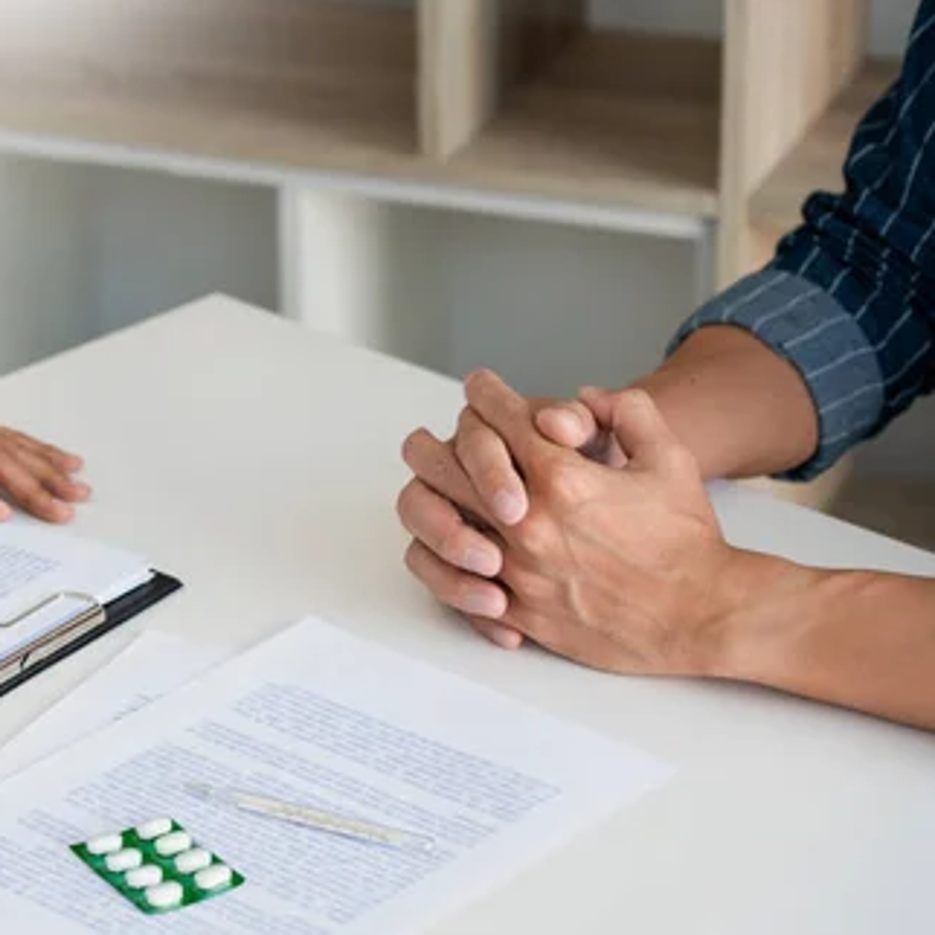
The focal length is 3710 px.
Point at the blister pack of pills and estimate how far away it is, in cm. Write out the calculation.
Position in the image: (158, 866)
Opposite edges: (71, 849), (239, 884)
Apparent span = sqrt((239 - 71)**2 + (884 - 849)**2) = 172 px
Actual span ~ 6.9 cm
Distance = focal length * actual span / apparent span = 3710 * 6.9 / 172 = 148.8 cm
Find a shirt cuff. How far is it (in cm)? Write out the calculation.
Position in the image: (808, 352)
Opposite edges: (741, 280), (872, 434)
Apparent span = sqrt((872 - 741)**2 + (434 - 280)**2) = 202 px
Actual span ~ 10.3 cm
Distance = focal length * actual span / apparent span = 3710 * 10.3 / 202 = 189.2 cm
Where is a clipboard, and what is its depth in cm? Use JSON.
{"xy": [21, 654], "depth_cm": 163.3}
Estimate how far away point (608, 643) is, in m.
1.619
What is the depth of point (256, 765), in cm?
154.4
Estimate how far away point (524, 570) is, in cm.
164.4
